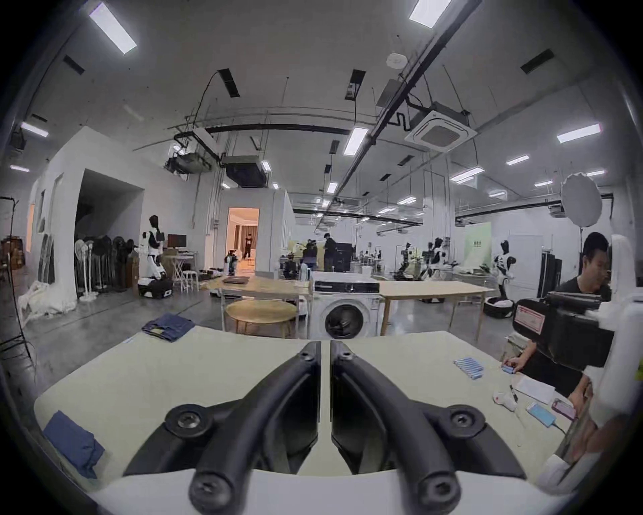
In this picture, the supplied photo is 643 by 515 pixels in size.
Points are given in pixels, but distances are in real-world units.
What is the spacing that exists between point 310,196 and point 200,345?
7.929 meters

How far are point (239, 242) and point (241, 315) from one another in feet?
16.945

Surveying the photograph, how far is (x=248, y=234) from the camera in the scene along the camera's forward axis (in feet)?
20.602

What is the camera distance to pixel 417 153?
20.135 ft

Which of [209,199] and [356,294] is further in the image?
[209,199]

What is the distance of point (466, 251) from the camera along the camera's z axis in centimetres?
442.6

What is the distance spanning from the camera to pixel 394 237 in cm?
751.2

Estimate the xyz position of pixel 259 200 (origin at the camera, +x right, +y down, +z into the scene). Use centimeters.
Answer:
(-211.9, -195.9, 606.9)

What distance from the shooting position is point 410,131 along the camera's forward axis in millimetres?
2667

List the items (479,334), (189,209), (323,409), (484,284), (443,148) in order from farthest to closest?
(189,209), (484,284), (443,148), (479,334), (323,409)

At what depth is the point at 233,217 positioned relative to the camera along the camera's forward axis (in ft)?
20.286

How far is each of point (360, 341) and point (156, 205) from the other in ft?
18.037

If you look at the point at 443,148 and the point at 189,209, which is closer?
the point at 443,148

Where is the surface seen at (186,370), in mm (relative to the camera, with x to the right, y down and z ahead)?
(-545, 454, 552)

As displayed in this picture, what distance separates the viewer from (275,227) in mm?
6220

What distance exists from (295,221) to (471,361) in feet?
25.109

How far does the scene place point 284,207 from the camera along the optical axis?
638.8 centimetres

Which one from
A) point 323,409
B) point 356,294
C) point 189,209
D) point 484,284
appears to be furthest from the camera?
point 189,209

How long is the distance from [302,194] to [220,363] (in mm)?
8029

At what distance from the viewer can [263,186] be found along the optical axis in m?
6.039

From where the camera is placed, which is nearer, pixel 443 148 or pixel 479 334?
pixel 479 334

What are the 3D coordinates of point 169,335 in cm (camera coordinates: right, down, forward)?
(-79.0, 40.1, 73.1)

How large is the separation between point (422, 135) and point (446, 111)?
69.4 cm
